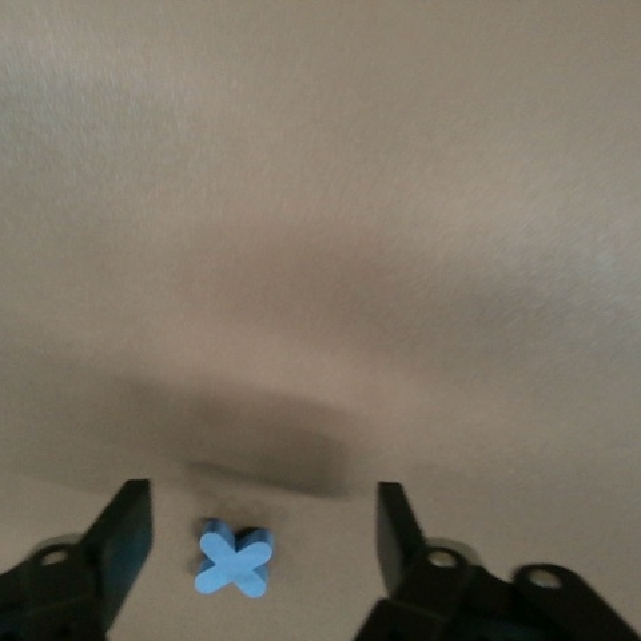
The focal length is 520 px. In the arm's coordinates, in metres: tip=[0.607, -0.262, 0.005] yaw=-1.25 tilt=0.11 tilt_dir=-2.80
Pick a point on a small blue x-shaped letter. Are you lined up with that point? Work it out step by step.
Small blue x-shaped letter: at (233, 561)
Going straight down, the gripper lands at: (264, 502)
Gap right in the picture: about -0.011 m
Gap up in the picture: about -0.017 m
Picture right, in the arm's axes = (cos(yaw), sin(yaw)) = (cos(-1.25), sin(-1.25)) = (0.315, -0.949)
Picture up, in the arm's axes = (-sin(yaw), cos(yaw)) = (0.949, 0.315)
Move = gap right * picture right + gap up * picture up = -0.011 * (0.315, -0.949) + (-0.017) * (0.949, 0.315) = (-0.020, 0.005) m
New position = tip + move = (0.607, -0.262) + (-0.020, 0.005) = (0.587, -0.257) m
Distance to move = sqrt((-0.020)^2 + 0.005^2) = 0.021 m
Lined up (within 0.02 m)? 0.021 >= 0.02, so no
